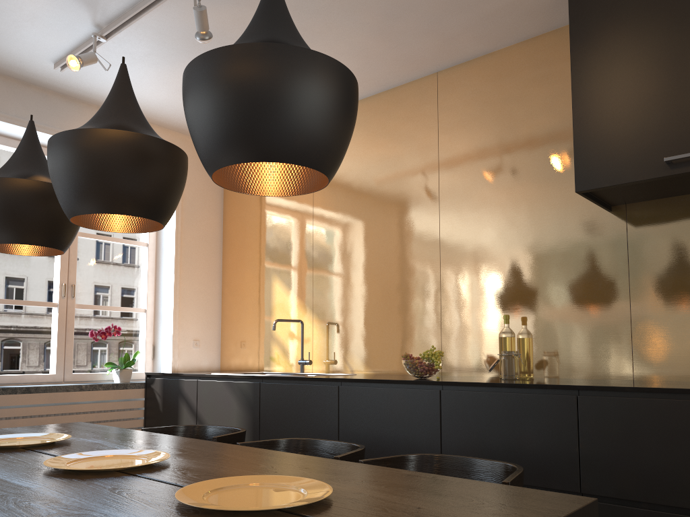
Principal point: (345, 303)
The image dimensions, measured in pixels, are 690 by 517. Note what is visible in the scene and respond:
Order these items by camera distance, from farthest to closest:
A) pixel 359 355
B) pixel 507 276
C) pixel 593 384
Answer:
1. pixel 359 355
2. pixel 507 276
3. pixel 593 384

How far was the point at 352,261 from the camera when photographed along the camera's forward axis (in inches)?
162

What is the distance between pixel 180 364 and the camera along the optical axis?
467cm

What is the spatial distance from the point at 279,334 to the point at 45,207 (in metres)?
2.49

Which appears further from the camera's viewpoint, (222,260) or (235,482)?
(222,260)

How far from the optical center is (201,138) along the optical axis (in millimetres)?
1301

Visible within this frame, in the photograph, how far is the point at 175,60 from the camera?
3.60 metres

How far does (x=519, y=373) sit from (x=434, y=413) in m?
0.53

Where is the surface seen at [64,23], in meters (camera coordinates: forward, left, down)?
(3.20, 1.51, -1.51)

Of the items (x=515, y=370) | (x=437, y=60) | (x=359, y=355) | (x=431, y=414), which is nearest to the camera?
(x=431, y=414)

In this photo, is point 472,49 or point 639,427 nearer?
point 639,427

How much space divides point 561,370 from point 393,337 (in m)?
1.10

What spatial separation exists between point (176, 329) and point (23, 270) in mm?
48064

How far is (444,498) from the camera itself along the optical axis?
1.36 metres

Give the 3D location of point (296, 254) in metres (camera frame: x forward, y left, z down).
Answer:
(4.46, 0.36, -0.36)

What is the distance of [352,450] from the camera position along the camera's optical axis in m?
2.27

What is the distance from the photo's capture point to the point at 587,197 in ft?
8.98

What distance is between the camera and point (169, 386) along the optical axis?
165 inches

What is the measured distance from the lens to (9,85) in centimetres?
383

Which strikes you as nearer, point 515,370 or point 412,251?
point 515,370

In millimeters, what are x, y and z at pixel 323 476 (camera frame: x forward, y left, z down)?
(1613, 57, 469)

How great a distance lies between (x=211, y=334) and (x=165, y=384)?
77cm

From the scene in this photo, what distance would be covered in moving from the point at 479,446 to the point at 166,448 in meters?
1.33
